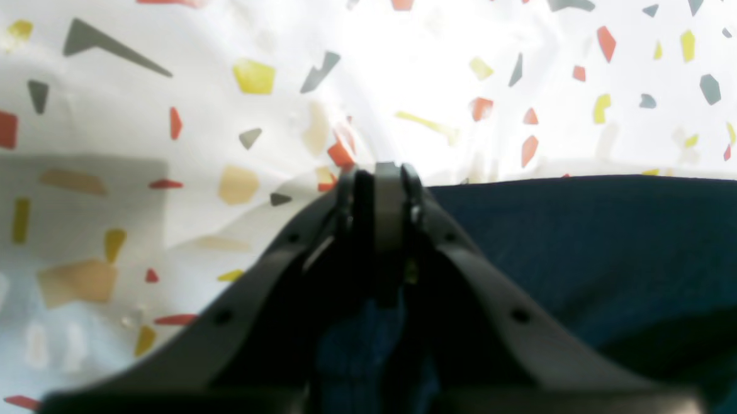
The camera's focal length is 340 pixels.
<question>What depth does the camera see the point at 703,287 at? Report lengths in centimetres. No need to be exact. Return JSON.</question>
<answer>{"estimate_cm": 16}</answer>
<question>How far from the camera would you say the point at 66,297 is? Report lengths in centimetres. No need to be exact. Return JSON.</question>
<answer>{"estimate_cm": 10}</answer>
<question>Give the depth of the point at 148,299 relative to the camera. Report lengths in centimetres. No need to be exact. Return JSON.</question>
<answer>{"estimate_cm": 10}</answer>
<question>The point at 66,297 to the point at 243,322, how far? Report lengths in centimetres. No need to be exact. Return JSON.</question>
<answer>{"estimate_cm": 7}</answer>
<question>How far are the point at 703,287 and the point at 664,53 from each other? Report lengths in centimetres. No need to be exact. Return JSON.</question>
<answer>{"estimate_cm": 11}</answer>
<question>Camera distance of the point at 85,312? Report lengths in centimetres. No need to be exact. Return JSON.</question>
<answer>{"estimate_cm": 10}</answer>
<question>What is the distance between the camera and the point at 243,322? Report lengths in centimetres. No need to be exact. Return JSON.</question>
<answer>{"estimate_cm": 6}</answer>
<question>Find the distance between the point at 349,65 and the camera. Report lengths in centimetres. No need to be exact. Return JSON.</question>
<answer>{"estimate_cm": 11}</answer>
